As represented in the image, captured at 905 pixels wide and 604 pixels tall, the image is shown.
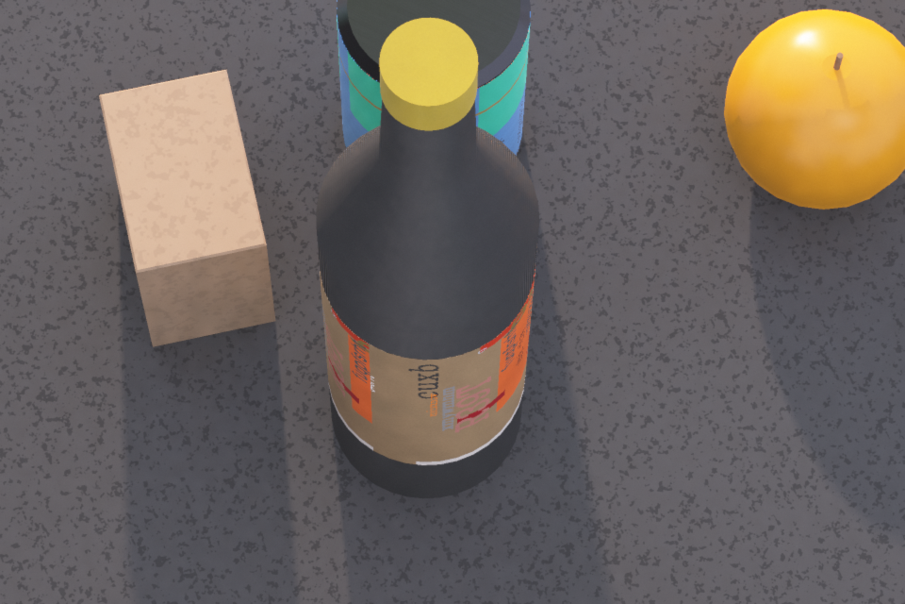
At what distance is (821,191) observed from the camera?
3.785 feet

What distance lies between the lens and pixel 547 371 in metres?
1.170

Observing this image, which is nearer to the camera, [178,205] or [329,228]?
[329,228]

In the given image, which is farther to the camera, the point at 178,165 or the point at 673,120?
the point at 673,120

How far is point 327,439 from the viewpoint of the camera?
1.158 m

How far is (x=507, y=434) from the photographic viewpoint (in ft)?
3.707

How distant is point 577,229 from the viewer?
1.194 m

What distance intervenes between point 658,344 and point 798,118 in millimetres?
109

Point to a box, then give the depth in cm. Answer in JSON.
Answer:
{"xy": [189, 208], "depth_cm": 111.1}

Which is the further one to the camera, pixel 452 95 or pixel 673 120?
pixel 673 120

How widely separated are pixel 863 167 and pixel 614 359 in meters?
0.125

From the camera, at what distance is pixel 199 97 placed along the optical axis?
1129 millimetres

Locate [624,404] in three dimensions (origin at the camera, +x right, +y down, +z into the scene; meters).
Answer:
(0.069, 0.041, 1.165)

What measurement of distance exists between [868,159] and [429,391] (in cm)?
21.9

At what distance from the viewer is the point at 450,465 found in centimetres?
111.7

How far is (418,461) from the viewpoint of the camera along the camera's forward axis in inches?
43.67

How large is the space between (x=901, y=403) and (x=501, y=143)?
0.254m

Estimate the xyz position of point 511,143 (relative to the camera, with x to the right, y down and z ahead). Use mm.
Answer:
(24, -64, 1178)
